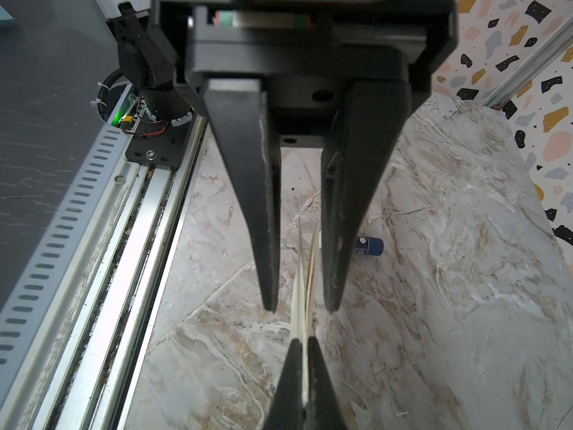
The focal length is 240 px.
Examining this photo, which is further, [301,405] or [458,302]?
[458,302]

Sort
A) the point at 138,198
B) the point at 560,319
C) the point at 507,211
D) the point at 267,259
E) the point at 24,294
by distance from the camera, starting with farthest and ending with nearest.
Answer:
1. the point at 507,211
2. the point at 560,319
3. the point at 138,198
4. the point at 24,294
5. the point at 267,259

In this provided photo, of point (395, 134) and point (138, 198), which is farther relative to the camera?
point (138, 198)

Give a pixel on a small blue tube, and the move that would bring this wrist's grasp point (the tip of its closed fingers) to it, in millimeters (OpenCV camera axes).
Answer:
(369, 246), offset (117, -6, 255)

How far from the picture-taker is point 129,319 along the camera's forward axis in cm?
28.7

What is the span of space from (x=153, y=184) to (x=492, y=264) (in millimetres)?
568

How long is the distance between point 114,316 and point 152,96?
26.7cm

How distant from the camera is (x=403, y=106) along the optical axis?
7.4 centimetres

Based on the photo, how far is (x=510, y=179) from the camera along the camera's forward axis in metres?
0.50

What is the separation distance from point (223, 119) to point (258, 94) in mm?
13

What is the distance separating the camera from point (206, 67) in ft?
0.24

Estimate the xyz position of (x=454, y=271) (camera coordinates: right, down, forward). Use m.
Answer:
(0.281, 0.087, 0.384)

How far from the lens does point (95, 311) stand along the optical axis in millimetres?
289

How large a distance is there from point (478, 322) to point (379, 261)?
0.585 ft

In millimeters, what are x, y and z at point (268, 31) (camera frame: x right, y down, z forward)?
(-5, -53, 74)

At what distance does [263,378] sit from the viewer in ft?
0.93

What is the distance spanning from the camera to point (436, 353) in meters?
0.33

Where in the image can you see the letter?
(303,291)

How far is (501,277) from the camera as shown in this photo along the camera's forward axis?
0.40m
